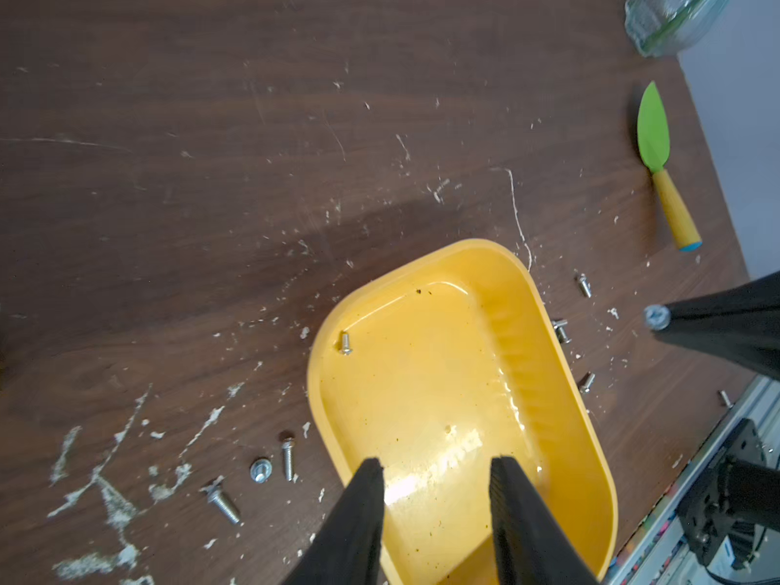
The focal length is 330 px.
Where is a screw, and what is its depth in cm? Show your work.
Location: (216, 496)
Opposite edges: (210, 489), (237, 523)
Apparent size = sqrt((237 - 210)^2 + (523 - 489)^2) = 43 px
True size ≈ 2.5 cm
Distance from the camera = focal length * true size / apparent size = 330 * 2.5 / 43 = 19.2 cm
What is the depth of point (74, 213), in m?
0.181
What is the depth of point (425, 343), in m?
0.262
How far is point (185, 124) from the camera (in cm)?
21.0
